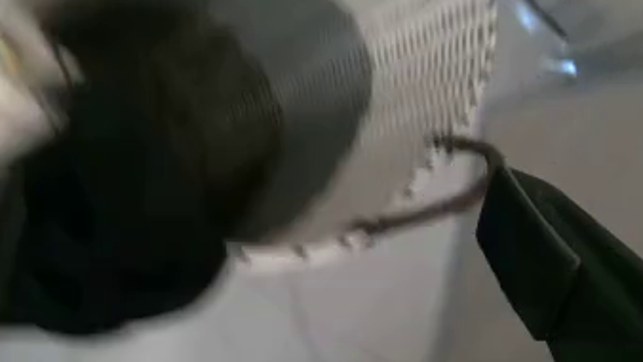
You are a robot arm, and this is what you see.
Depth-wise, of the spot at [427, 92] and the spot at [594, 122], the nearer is the spot at [427, 92].
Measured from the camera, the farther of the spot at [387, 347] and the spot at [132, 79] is the spot at [387, 347].
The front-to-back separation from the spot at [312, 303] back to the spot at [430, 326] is 6.8 in.
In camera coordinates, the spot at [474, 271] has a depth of 47.8 in.
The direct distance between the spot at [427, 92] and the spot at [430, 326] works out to 25.6 in.
